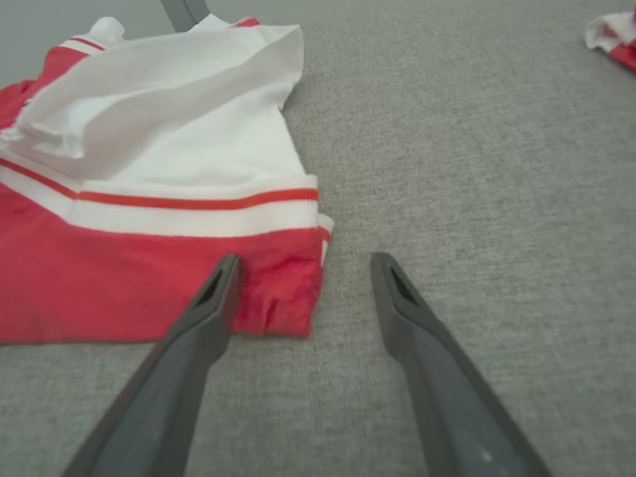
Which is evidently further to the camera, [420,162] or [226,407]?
[420,162]

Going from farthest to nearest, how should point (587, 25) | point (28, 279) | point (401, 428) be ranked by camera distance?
point (587, 25)
point (28, 279)
point (401, 428)

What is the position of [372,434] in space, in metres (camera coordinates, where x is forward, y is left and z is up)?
(0.080, -0.013, -0.048)

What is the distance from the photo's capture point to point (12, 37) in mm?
545

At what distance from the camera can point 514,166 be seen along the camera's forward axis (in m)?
0.12

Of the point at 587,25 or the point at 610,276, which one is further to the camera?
the point at 587,25

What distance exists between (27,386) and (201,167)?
9.7 centimetres

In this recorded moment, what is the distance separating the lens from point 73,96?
0.408ft

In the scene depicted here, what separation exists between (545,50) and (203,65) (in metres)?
0.16

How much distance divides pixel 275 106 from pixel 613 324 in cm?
14.2

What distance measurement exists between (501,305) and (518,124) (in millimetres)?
76

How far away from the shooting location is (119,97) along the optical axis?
0.12 metres

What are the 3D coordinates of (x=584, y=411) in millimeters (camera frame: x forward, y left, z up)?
(77, -61, -40)

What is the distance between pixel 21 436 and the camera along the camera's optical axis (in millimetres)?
92

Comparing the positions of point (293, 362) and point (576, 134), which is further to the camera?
point (576, 134)

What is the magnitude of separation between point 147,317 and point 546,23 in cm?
22.8

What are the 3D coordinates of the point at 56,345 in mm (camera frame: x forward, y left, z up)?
(108, 94, -39)

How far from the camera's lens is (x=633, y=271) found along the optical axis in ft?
0.30

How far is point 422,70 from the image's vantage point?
0.16 meters

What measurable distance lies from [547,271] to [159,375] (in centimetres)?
10.3

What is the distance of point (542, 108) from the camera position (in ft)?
0.43

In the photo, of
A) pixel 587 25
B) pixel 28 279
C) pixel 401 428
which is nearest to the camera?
pixel 401 428

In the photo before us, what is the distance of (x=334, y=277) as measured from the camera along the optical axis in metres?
0.10
